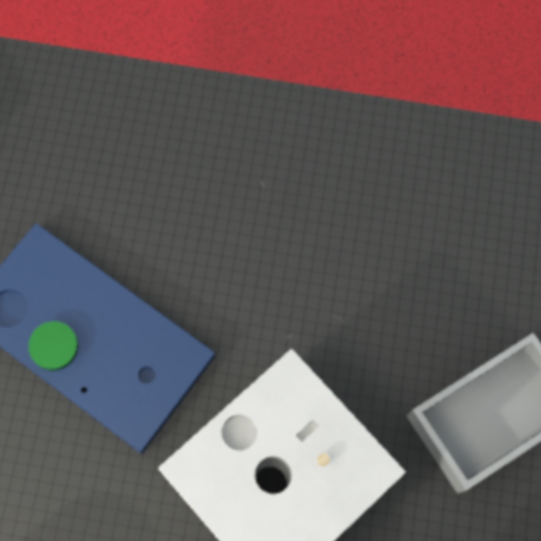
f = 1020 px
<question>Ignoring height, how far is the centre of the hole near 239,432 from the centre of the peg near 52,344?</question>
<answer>Approx. 14.9cm</answer>
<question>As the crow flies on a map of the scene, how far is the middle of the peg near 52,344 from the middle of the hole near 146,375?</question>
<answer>Approx. 7.0cm</answer>
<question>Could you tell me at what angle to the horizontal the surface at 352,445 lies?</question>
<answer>Approx. 0 deg</answer>
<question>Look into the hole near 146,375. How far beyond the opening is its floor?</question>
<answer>Approx. 0.7cm</answer>
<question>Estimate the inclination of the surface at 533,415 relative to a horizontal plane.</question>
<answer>Approx. 0 deg</answer>
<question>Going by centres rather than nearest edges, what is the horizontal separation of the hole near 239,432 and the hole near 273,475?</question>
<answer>Approx. 3.5cm</answer>
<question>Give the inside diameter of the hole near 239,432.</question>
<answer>Approx. 2.4cm</answer>
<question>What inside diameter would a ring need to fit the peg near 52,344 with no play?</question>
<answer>Approx. 3.4cm</answer>
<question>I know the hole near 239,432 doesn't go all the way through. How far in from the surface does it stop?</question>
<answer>Approx. 1.1cm</answer>
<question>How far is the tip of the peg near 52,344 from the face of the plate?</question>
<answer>Approx. 0.8cm</answer>
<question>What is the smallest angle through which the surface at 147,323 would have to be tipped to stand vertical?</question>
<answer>Approx. 90 deg</answer>
